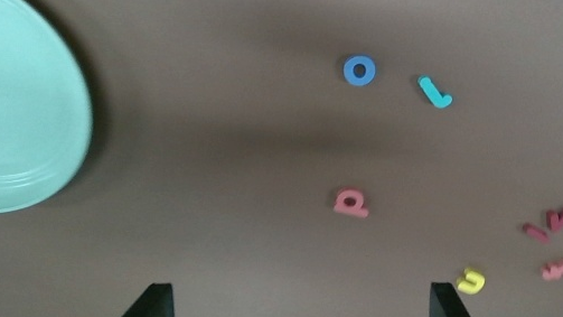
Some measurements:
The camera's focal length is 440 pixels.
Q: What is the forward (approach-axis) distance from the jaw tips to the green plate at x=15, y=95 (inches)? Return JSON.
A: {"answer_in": 6.9}
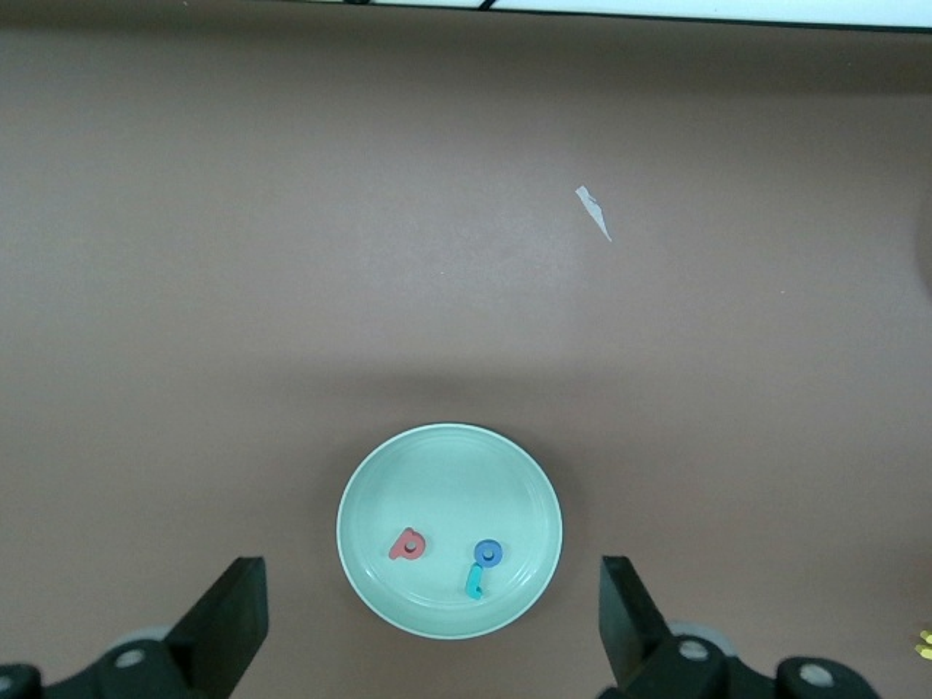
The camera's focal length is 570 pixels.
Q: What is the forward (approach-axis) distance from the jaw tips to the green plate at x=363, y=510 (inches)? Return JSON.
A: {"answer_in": 13.1}
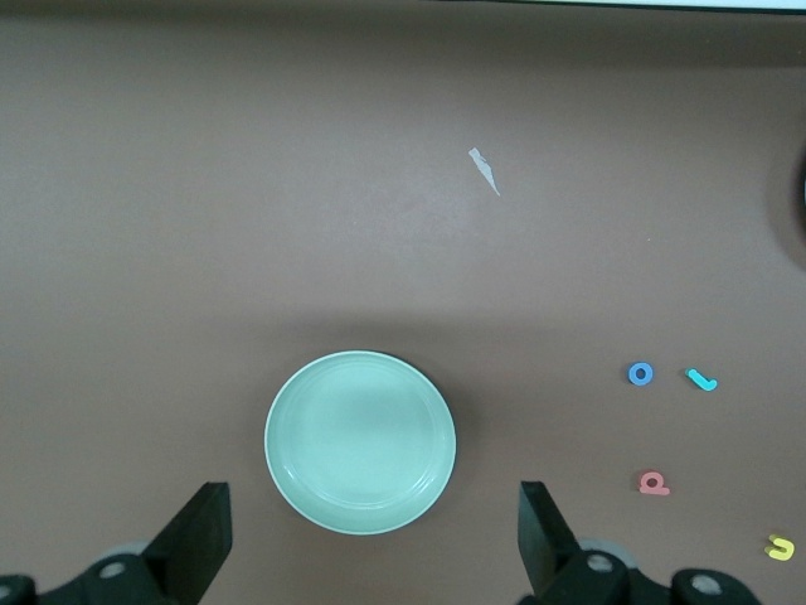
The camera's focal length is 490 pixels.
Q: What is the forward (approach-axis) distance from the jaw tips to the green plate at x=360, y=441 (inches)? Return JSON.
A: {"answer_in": 13.8}
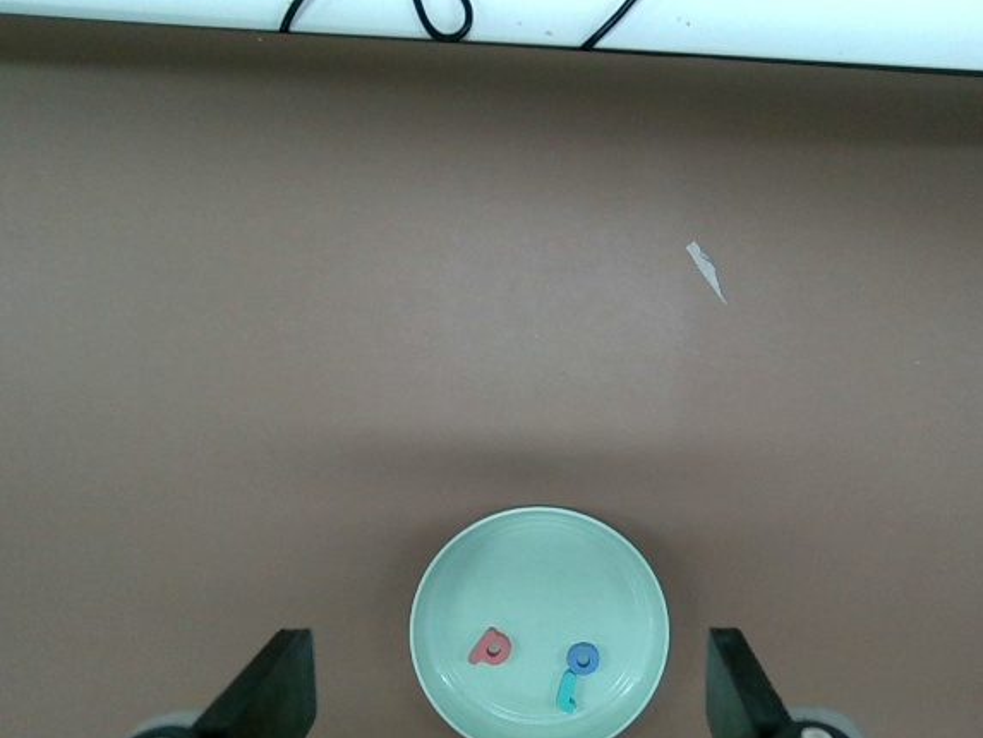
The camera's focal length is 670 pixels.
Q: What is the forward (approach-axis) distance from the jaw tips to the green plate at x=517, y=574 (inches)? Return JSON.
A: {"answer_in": 13.8}
